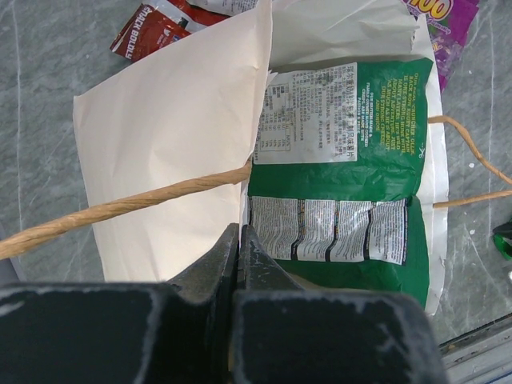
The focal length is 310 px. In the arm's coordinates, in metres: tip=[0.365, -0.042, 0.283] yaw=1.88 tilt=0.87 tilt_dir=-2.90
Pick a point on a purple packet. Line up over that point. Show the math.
Purple packet: at (450, 18)
Going straight down, the gripper lands at: (247, 214)
Offset right in the image ≈ 0.250 m
Offset up in the image ≈ 0.233 m
Image right, in the arm's axes = (cos(yaw), sin(yaw)) = (cos(1.88), sin(1.88)) = (-0.304, 0.953)
Image up, in the arm's axes = (-sin(yaw), cos(yaw)) = (-0.953, -0.304)
Move = offset right * image right + offset up * image up = 0.250 * (-0.304, 0.953) + 0.233 * (-0.953, -0.304) = (-0.298, 0.167) m
Goal = tip + move = (0.365, -0.042) + (-0.298, 0.167) = (0.067, 0.125) m
Distance to move = sqrt((-0.298)^2 + 0.167^2) = 0.342 m
Lined up to begin with (within 0.02 m)? 0.342 >= 0.02, so no
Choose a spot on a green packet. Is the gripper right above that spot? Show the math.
Green packet: at (334, 210)
Going straight down, the gripper lands at: (247, 214)
Offset right in the image ≈ 0.070 m
Offset up in the image ≈ 0.006 m
Image right, in the arm's axes = (cos(yaw), sin(yaw)) = (cos(1.88), sin(1.88)) = (-0.304, 0.953)
Image up, in the arm's axes = (-sin(yaw), cos(yaw)) = (-0.953, -0.304)
Move = offset right * image right + offset up * image up = 0.070 * (-0.304, 0.953) + 0.006 * (-0.953, -0.304) = (-0.027, 0.065) m
Goal = tip + move = (0.365, -0.042) + (-0.027, 0.065) = (0.338, 0.023) m
Distance to move = sqrt((-0.027)^2 + 0.065^2) = 0.070 m
Lined up (within 0.02 m)? 0.070 >= 0.02, so no
